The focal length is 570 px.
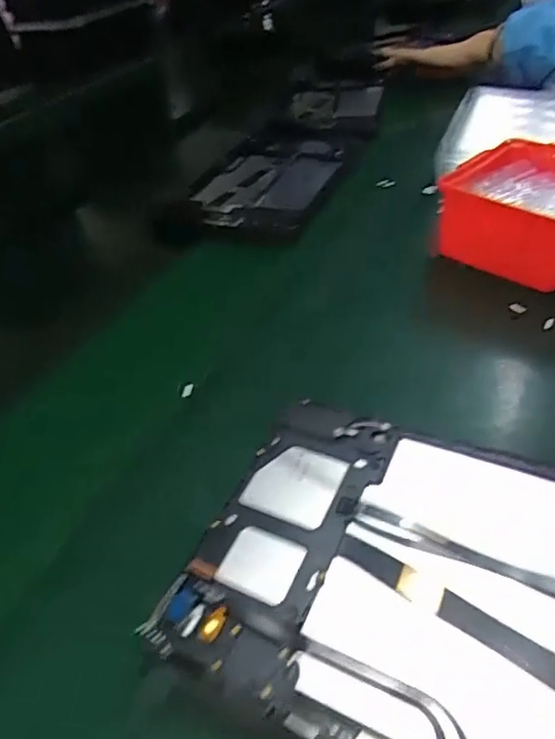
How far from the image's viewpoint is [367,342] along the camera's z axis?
1.576 ft

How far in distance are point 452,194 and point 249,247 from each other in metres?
0.183

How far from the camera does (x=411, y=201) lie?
56.6 centimetres

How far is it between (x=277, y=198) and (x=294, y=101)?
0.332m

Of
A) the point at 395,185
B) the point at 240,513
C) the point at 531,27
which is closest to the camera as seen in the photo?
the point at 240,513

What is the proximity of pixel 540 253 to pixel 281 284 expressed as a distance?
20.5 cm

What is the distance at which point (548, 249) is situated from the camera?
40.4cm

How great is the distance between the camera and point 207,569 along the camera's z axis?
25.6 cm

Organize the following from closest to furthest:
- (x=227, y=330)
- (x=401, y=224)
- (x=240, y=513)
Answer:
(x=240, y=513) → (x=227, y=330) → (x=401, y=224)

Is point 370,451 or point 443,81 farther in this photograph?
point 443,81

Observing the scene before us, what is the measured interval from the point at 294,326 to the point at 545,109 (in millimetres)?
456

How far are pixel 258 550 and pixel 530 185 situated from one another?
0.377 meters

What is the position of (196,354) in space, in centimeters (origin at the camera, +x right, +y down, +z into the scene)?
(-6.7, -1.4, 47.4)

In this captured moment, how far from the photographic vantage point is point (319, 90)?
2.716ft

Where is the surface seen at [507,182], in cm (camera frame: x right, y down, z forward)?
(19.2, -15.6, 46.6)

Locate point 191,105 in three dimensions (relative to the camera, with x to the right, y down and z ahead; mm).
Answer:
(-166, -510, 1070)

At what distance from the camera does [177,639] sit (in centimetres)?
23.7

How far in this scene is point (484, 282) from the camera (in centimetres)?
49.5

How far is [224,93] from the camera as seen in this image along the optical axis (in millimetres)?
1035

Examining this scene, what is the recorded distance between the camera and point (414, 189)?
57.8 cm

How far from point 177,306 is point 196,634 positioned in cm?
32.3

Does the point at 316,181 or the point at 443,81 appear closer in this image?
the point at 316,181

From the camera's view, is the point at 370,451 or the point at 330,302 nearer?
the point at 370,451
